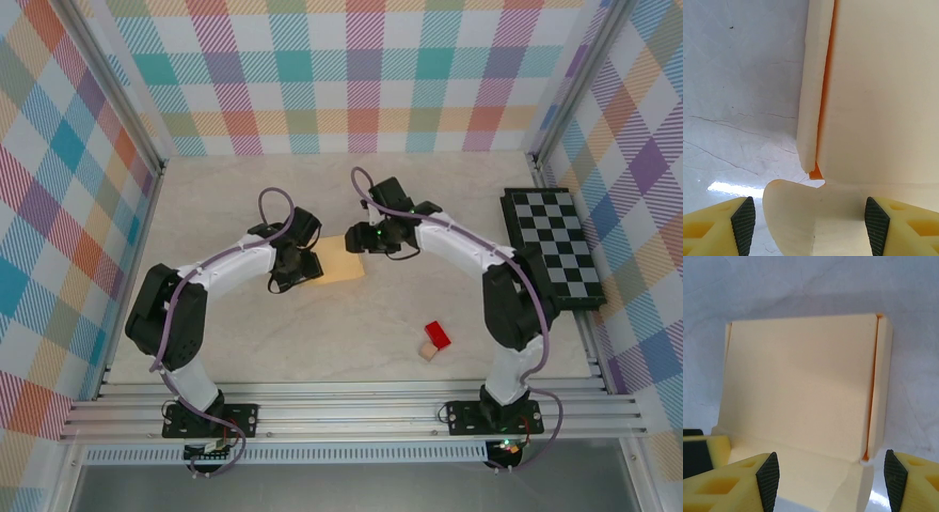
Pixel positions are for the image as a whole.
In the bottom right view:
Question: is the box at x=798, y=389 on the gripper's right side
Reply YES or NO.
Answer: NO

Question: Along the direction of approach, how far does the box at x=798, y=389 lie ahead of the tips in cm?
Answer: Something like 7.4 centimetres.

